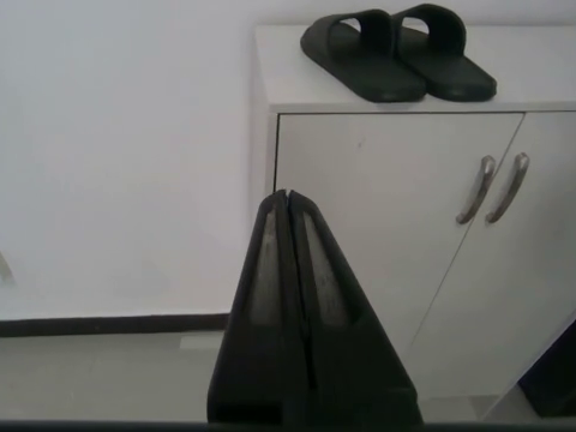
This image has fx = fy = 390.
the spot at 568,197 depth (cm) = 46.5
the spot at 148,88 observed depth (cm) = 57.0
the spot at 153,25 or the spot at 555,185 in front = spot at 555,185
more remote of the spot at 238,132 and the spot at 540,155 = spot at 238,132
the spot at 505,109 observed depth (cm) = 37.9
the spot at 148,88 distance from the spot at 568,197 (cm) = 56.2
